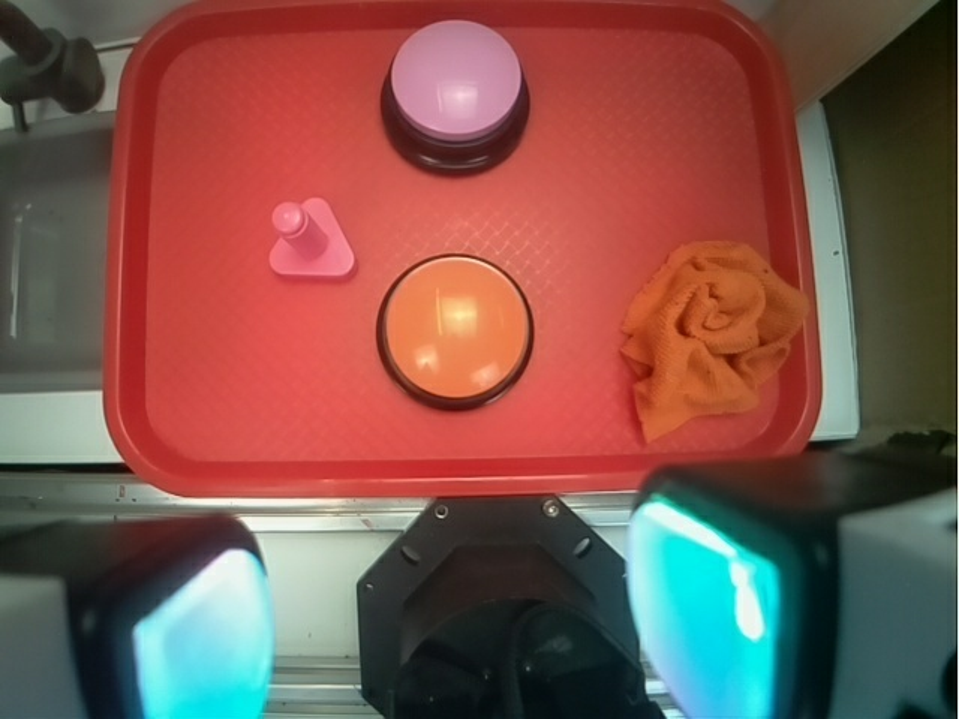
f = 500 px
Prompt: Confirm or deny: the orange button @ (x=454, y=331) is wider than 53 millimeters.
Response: Yes.

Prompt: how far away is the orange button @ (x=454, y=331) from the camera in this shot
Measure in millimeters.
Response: 243 millimeters.

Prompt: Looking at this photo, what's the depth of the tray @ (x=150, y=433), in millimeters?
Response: 266 millimeters.

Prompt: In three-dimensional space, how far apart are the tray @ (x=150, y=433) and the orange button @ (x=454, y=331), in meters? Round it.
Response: 0.18 meters.

